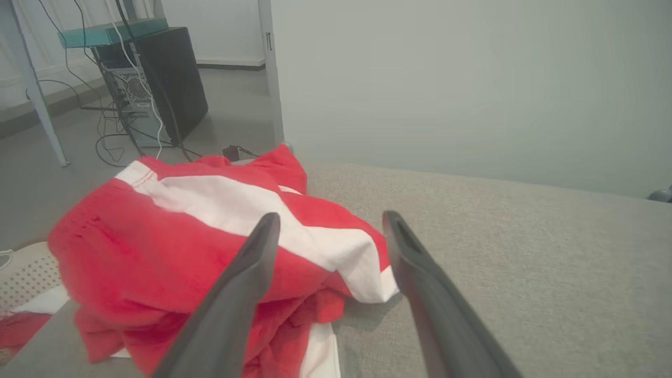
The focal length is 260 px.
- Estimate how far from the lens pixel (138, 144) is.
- 123.2 cm
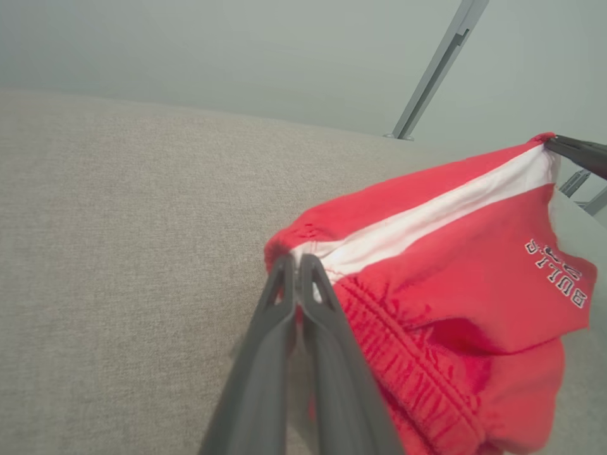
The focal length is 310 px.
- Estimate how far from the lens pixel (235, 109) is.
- 65.1 cm
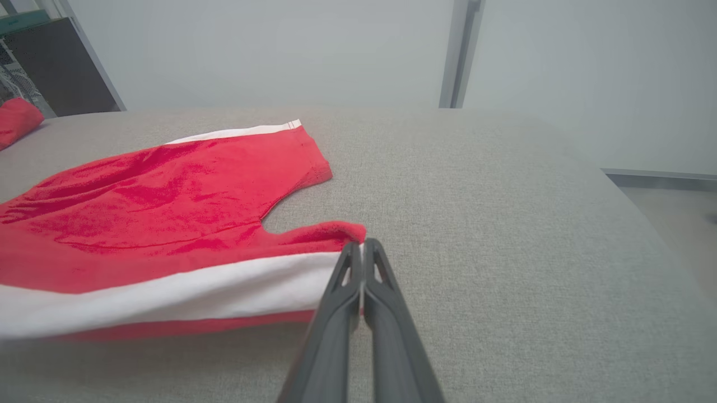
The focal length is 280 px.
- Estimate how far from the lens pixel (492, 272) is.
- 22.1 cm
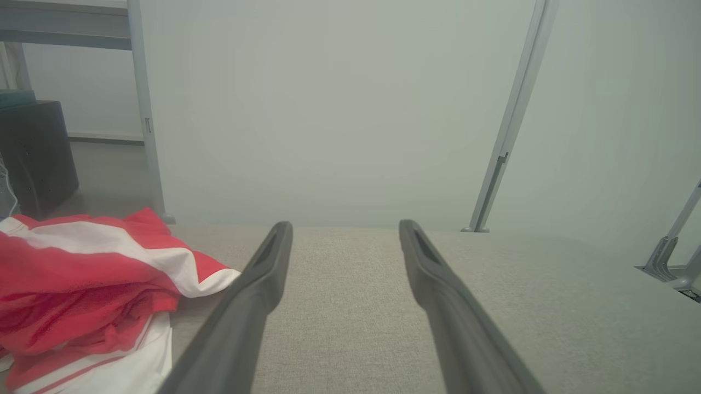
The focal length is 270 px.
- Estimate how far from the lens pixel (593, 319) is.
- 34.1 cm
